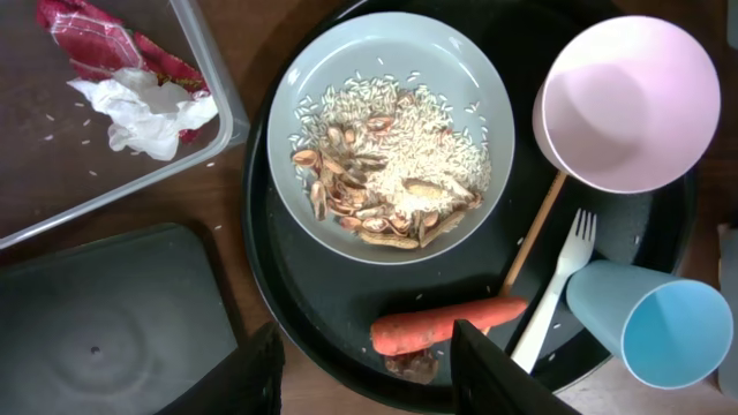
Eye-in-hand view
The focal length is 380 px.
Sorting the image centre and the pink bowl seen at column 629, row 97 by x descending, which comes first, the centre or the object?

the object

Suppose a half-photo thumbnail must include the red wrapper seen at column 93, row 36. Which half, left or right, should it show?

left

